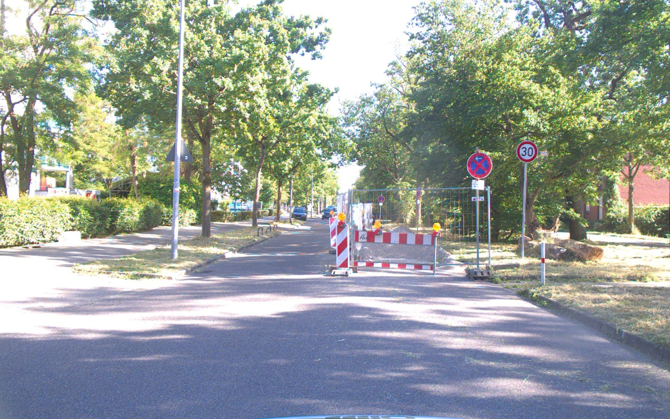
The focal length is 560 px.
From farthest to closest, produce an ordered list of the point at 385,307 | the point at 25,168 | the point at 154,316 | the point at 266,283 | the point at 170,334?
the point at 25,168 → the point at 266,283 → the point at 385,307 → the point at 154,316 → the point at 170,334

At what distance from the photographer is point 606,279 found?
1279 centimetres

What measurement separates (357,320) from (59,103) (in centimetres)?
2347

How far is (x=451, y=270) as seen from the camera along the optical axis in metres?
15.0

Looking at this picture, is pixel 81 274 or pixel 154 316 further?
pixel 81 274

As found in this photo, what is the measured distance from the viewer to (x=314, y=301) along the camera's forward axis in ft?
31.0

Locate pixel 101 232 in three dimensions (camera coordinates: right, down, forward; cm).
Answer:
(-1021, 106, 2402)

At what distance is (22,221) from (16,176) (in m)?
9.03

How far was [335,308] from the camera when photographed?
8803 millimetres

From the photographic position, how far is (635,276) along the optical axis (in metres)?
13.0

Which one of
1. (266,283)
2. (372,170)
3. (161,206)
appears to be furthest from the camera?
(372,170)

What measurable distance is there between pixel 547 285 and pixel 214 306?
6190mm

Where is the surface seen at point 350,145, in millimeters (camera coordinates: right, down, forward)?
(828, -4985, 48558)

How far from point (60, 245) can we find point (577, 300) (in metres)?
17.1

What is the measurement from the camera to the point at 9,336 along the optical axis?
23.0ft

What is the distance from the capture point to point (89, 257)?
1608cm

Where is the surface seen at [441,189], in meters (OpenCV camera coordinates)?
(5.07, -0.80, 28.21)

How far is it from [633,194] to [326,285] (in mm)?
38448

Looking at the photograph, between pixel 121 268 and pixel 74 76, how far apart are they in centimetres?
1529

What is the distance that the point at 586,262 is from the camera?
15.3m

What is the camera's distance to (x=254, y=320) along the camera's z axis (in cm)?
796

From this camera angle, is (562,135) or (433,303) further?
(562,135)

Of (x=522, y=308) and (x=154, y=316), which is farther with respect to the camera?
(x=522, y=308)
